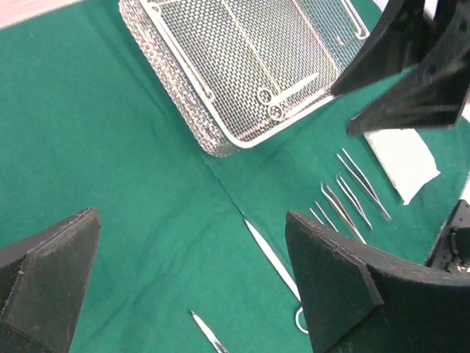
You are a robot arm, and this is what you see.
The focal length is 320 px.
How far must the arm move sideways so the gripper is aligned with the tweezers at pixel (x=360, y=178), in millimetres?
My estimate is 260 millimetres right.
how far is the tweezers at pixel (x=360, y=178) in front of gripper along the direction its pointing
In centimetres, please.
23.8 centimetres.
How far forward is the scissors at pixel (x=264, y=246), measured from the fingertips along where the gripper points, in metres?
It's 0.106 metres.
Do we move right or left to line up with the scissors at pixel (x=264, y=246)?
Right for the scissors at pixel (x=264, y=246).
